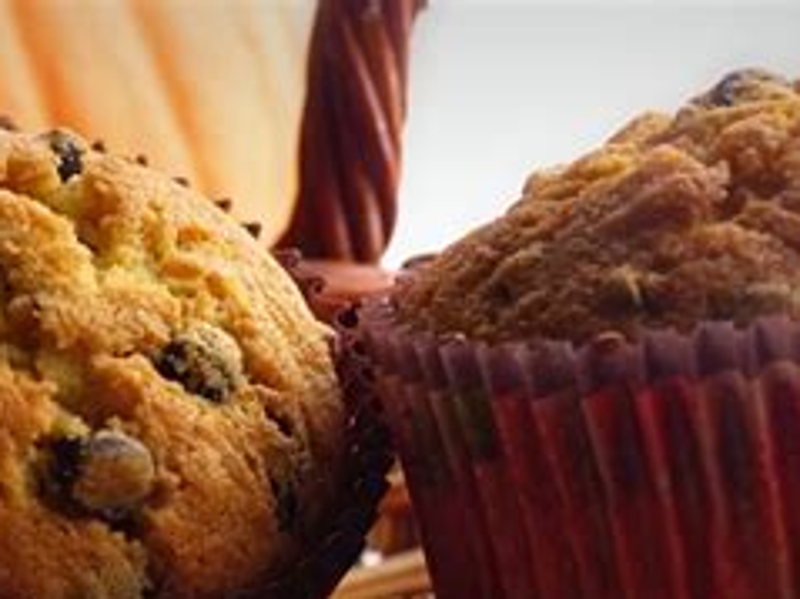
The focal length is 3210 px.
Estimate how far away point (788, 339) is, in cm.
28.1
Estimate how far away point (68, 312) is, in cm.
30.4
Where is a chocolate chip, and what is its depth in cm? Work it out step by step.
Position in the image: (102, 473)
Edge pixels: (48, 463), (155, 480)
Span in pixels = √((155 − 48)² + (480 − 463)²) = 108 px
Actual span ≈ 1.0 cm
Depth = focal length × actual span / span in pixels = 3210 × 1.0 / 108 = 29.7 cm
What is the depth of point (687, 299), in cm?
28.8
